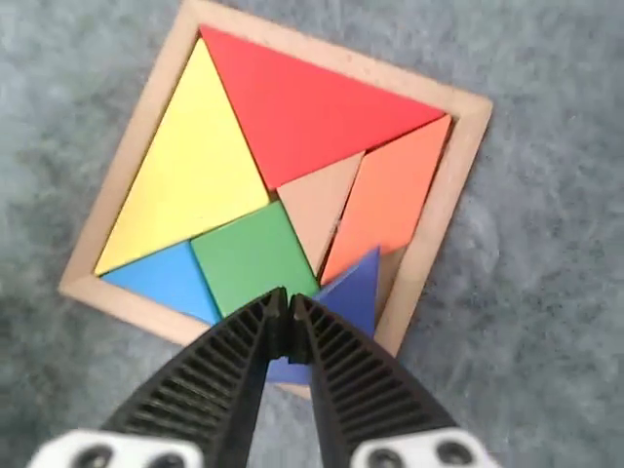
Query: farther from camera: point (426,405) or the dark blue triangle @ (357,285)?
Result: the dark blue triangle @ (357,285)
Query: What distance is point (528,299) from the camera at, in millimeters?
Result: about 158 millimeters
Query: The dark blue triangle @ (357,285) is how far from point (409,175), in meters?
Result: about 0.044 meters
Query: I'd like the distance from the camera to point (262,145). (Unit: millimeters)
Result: about 161 millimeters
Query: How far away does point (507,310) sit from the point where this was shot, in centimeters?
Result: about 15.8 centimeters
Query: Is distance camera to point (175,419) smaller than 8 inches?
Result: yes
